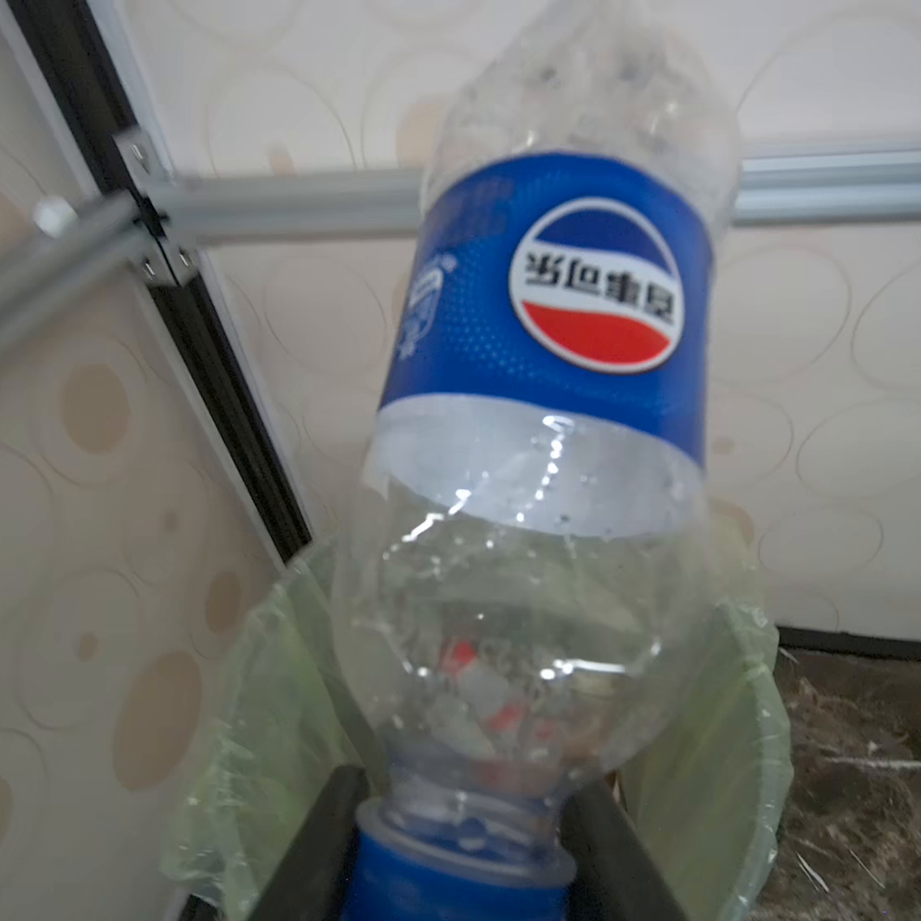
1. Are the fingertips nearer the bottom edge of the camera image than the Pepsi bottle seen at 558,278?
yes
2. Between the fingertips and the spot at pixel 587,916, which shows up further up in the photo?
the fingertips
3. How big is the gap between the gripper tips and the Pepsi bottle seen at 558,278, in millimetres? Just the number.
83
